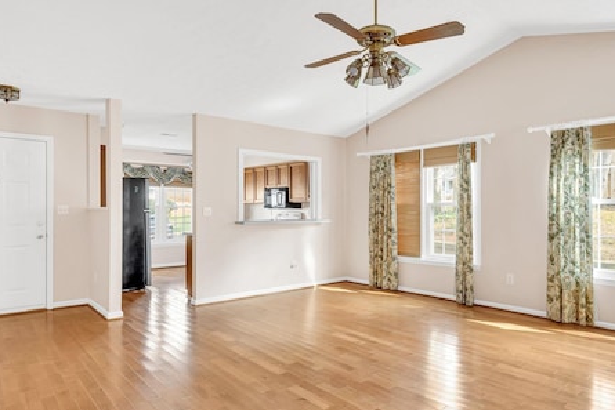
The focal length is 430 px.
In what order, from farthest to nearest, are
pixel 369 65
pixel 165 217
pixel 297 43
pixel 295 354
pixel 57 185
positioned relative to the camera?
1. pixel 165 217
2. pixel 57 185
3. pixel 297 43
4. pixel 295 354
5. pixel 369 65

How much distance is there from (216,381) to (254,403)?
1.69 ft

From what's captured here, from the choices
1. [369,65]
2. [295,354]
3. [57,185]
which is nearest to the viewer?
[369,65]

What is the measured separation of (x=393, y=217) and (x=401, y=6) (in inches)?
127

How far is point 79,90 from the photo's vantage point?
5.03m

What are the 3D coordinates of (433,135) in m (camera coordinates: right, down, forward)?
(1.81, -0.98, 6.07)

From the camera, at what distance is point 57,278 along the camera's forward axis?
5.76 meters

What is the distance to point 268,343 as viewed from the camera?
160 inches

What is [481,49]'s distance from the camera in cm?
520

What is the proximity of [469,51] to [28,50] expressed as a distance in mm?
4573

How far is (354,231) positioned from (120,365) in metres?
4.58

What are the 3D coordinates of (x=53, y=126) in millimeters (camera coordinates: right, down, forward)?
(-3190, -972, 5844)

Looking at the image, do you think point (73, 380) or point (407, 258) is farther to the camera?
point (407, 258)

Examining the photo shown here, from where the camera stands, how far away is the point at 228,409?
2.67m

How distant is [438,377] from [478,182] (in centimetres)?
314

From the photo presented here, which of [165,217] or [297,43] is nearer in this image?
[297,43]

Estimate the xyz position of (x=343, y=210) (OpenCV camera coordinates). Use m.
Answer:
(0.66, 0.11, 7.57)

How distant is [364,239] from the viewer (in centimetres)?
720

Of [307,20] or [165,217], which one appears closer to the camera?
[307,20]

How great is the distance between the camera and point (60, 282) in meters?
5.78

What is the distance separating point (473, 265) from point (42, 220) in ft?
18.2

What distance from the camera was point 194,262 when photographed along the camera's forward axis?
5.88m

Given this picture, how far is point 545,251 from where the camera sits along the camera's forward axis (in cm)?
472
